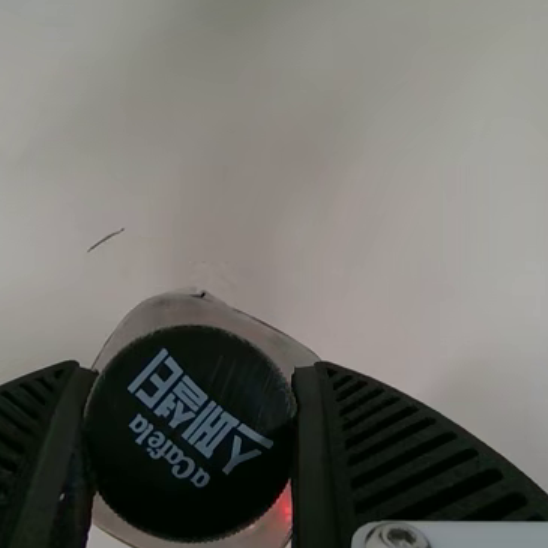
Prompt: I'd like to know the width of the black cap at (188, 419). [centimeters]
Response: Close to 3.8 cm.

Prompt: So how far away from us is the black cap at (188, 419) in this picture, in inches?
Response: Its depth is about 4.1 in.

